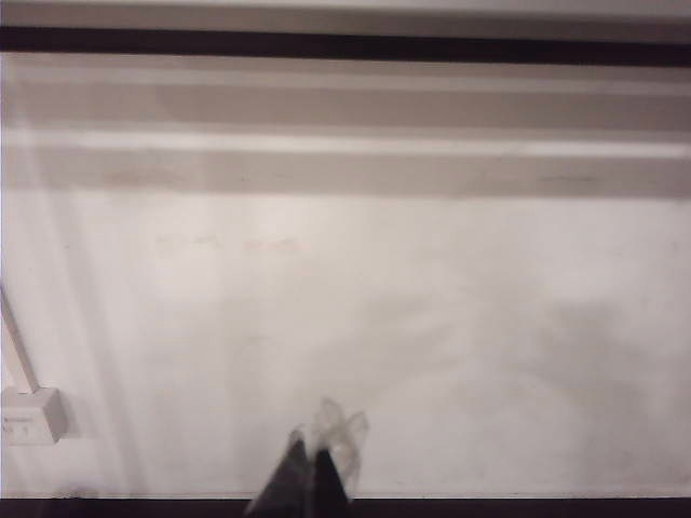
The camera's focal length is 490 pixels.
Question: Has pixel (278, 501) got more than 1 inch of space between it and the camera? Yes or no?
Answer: Yes

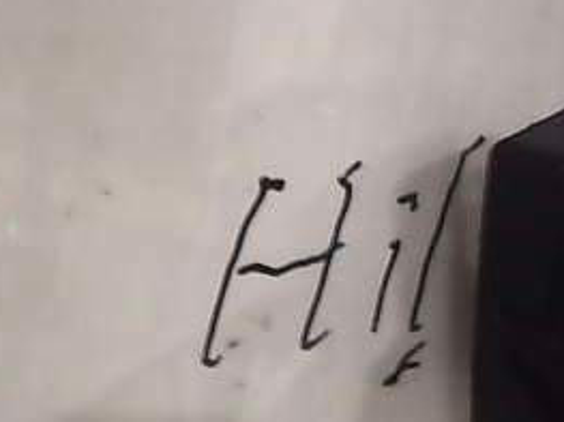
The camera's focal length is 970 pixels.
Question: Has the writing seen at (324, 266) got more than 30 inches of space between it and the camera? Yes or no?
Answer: No

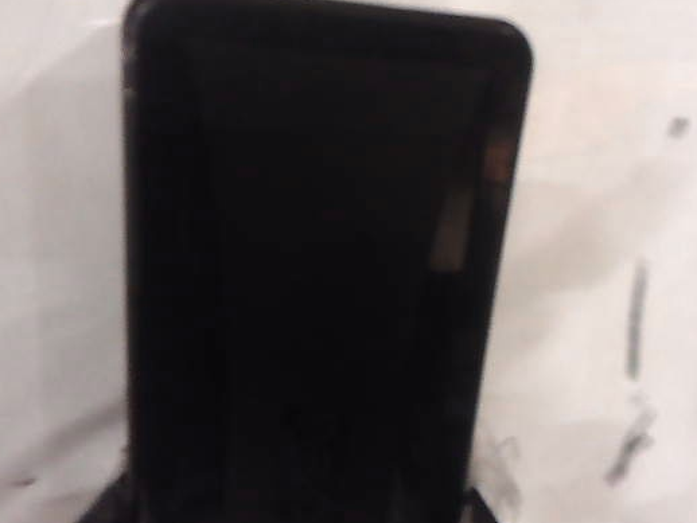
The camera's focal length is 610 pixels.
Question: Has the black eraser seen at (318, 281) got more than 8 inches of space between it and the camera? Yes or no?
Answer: No

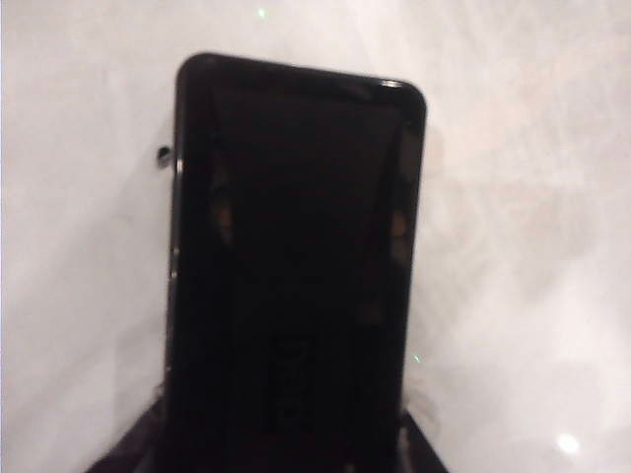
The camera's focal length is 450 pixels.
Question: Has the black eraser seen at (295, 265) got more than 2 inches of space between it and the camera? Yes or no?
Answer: Yes

